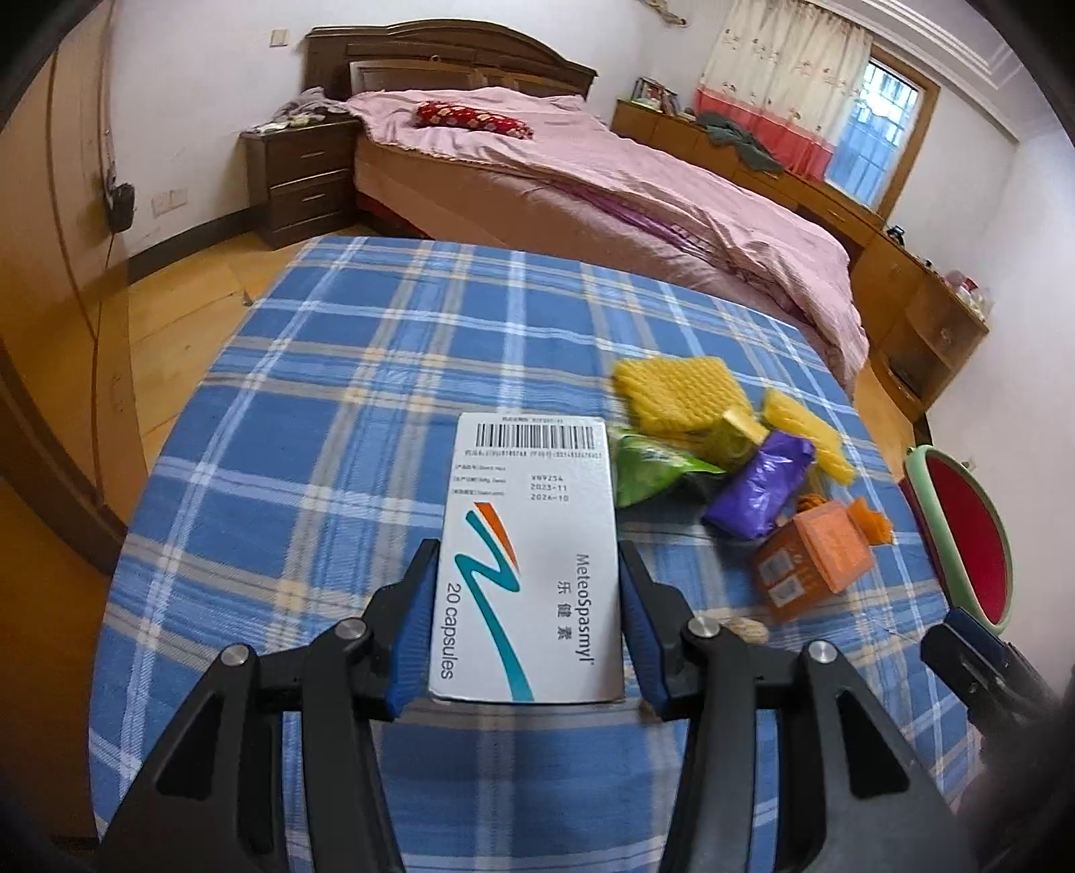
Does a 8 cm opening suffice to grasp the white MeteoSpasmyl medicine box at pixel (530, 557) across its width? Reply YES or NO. YES
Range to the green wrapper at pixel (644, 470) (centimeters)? 19 cm
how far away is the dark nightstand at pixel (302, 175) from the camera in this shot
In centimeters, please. 117 cm
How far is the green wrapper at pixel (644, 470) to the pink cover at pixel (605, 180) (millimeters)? 987 mm
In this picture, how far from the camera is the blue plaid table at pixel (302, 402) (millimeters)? 199 mm
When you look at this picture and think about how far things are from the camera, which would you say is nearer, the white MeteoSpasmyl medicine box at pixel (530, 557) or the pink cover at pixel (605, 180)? the white MeteoSpasmyl medicine box
